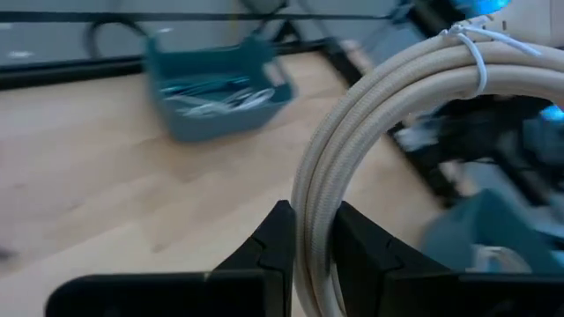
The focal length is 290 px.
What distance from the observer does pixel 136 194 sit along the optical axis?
13.46 inches

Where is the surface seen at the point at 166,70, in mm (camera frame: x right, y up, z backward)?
(-175, 137, -424)

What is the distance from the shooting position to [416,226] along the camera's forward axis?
54.2 centimetres

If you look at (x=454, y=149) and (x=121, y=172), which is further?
(x=454, y=149)

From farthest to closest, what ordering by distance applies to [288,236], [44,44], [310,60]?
[44,44] → [310,60] → [288,236]

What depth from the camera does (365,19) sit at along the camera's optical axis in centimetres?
334.7

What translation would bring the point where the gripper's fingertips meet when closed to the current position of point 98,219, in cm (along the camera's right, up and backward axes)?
(-21.4, -4.5, -20.1)

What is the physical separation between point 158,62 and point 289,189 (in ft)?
0.884

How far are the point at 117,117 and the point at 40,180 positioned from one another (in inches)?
4.60

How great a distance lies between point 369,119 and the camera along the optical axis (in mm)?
92

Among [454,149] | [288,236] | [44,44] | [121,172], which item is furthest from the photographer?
[44,44]

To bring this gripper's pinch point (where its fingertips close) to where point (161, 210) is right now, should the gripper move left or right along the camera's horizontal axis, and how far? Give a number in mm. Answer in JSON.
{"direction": "left", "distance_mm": 159}

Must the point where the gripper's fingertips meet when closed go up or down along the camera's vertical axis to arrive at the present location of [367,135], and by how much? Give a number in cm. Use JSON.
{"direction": "up", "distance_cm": 2.7}

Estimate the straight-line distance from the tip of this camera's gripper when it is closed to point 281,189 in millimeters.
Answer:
336

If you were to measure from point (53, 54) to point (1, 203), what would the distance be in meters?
1.351

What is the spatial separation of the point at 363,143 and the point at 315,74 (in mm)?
591

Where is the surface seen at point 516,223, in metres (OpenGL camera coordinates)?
(0.436, -0.116, -0.529)

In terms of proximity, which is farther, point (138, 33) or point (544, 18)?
point (138, 33)

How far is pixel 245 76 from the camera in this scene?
1.658 feet

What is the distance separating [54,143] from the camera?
1.078ft

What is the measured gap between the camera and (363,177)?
0.546m

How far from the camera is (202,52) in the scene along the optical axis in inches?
17.53

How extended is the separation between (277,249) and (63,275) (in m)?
0.309

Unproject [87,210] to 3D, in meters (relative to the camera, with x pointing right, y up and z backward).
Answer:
(-0.216, -0.054, -0.310)

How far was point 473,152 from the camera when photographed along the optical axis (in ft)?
1.860

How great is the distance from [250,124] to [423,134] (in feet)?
1.483
